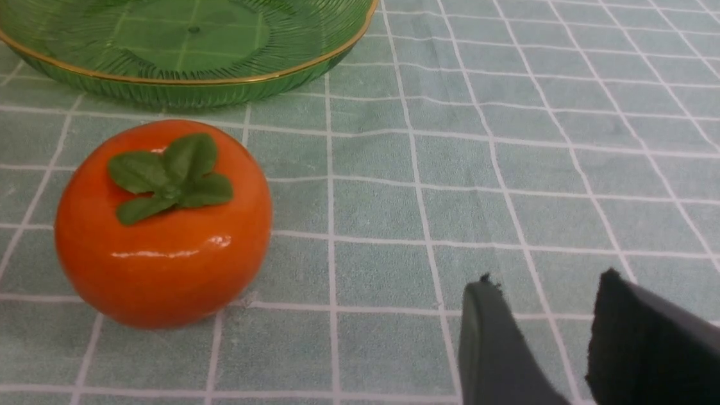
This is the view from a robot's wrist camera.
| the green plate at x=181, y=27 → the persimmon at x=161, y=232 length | 23.7 centimetres. |
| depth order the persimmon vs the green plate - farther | The green plate. |
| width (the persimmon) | 8.4 centimetres. |
